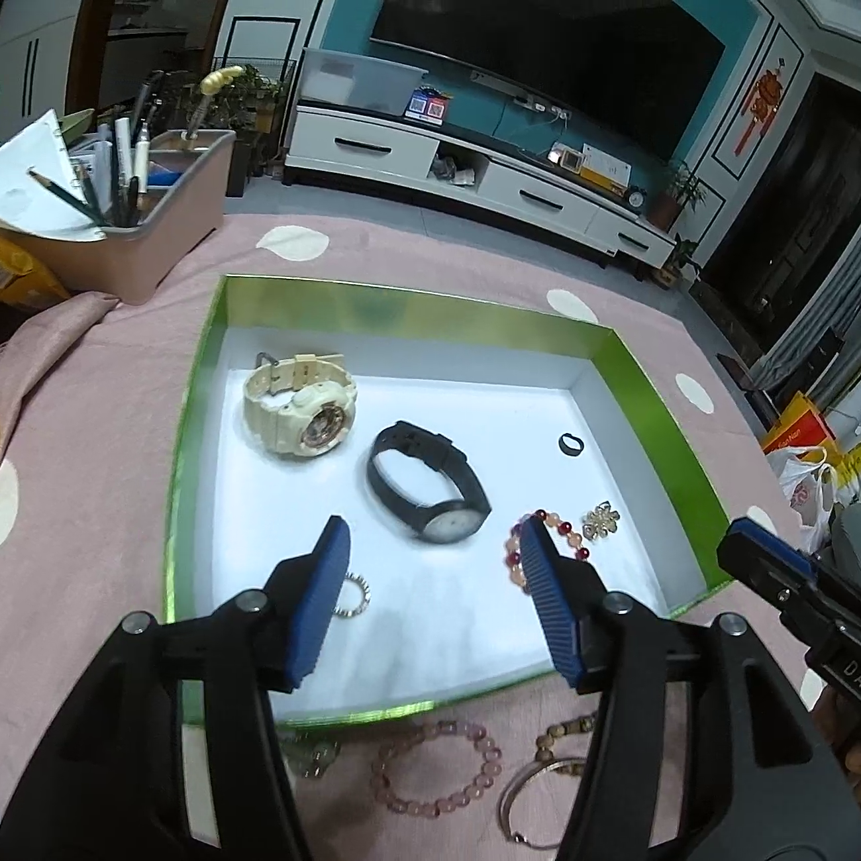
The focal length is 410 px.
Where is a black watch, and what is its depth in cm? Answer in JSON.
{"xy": [450, 521], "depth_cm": 19.7}
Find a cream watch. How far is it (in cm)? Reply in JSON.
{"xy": [317, 416], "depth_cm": 20.4}
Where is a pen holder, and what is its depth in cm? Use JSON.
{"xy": [126, 264], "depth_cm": 21.6}
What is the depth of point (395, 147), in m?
1.381
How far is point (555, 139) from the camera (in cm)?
164.5
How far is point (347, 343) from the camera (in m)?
0.244
